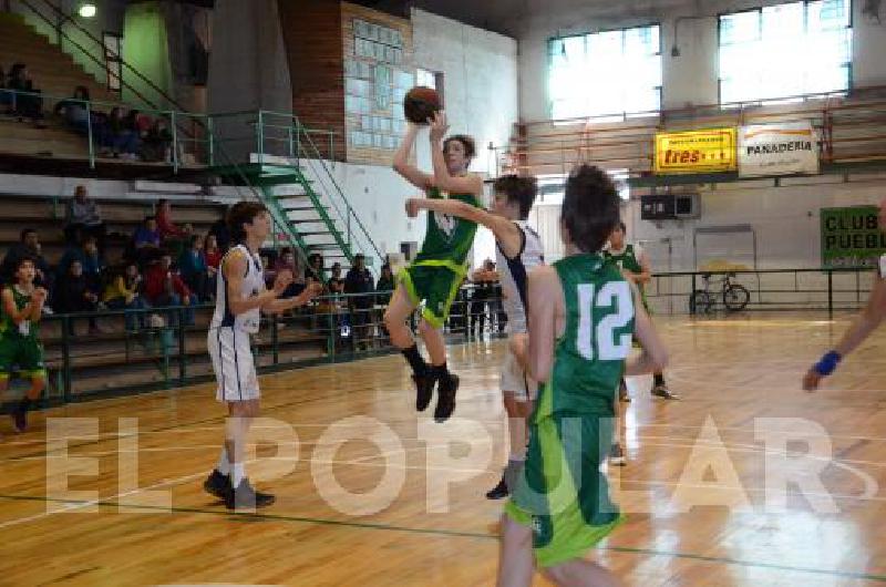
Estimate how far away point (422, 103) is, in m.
5.86
